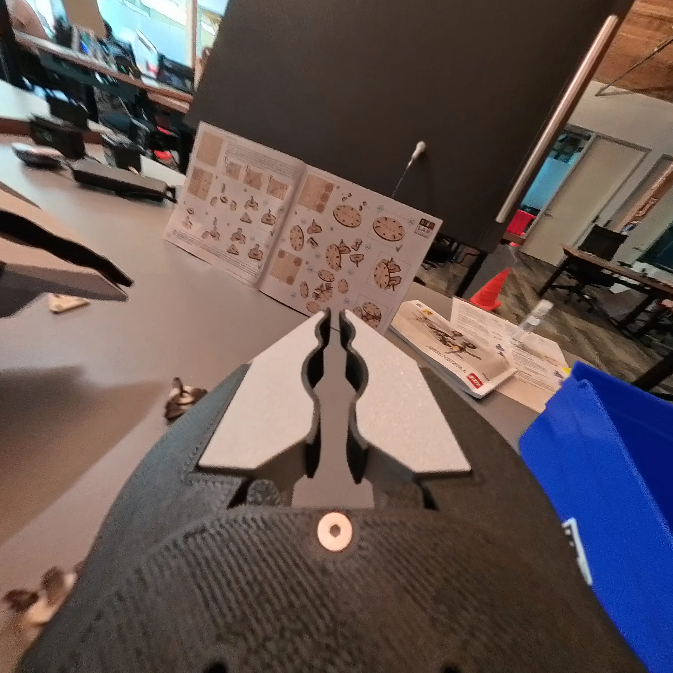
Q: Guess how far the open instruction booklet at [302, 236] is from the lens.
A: 36.3 cm
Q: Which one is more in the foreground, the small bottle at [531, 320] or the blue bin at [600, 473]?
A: the blue bin
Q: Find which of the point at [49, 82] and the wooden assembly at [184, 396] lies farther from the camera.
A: the point at [49, 82]
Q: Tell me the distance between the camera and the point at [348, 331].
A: 12.3 cm
